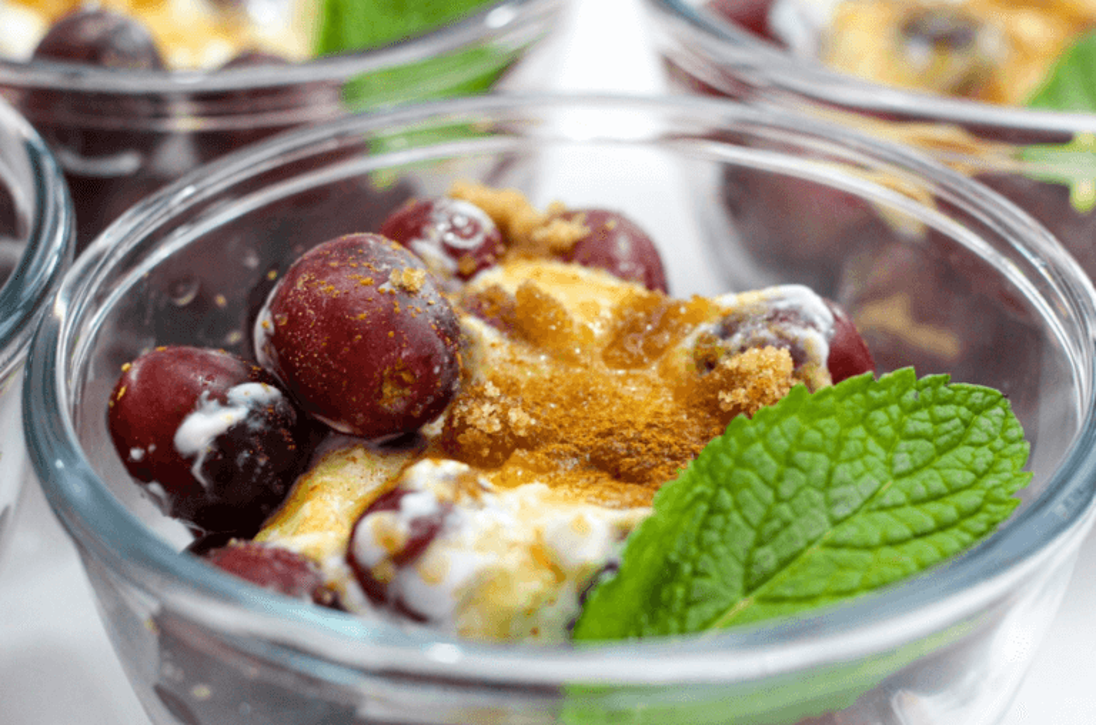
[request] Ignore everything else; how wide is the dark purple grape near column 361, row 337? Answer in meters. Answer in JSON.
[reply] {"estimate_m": 0.022}
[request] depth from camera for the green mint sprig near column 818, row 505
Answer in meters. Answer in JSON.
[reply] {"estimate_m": 0.166}
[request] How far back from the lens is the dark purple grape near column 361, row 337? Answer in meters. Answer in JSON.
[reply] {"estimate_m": 0.179}
